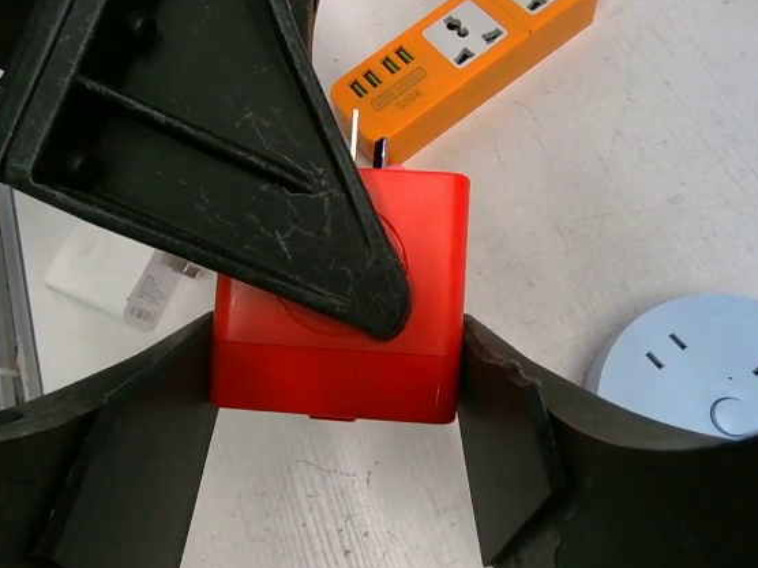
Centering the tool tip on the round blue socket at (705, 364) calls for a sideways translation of 15 cm to the right.
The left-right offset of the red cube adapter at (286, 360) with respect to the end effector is 1 cm to the left.
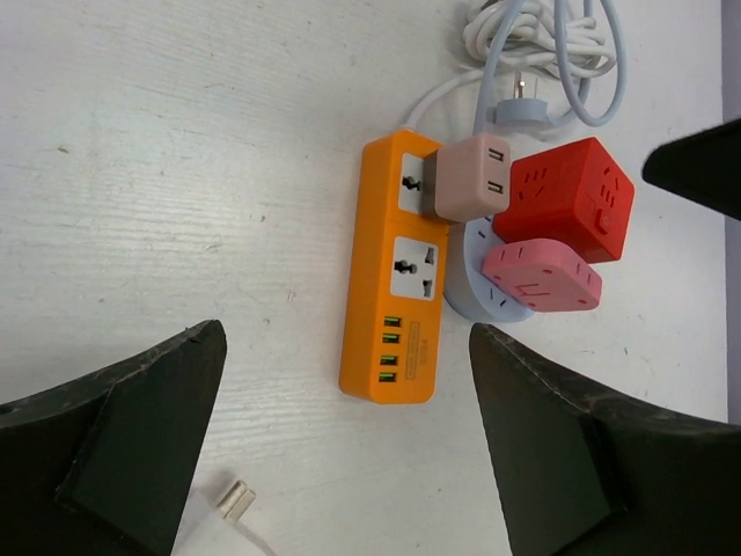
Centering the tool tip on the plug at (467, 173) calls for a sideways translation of 6 cm to the right.
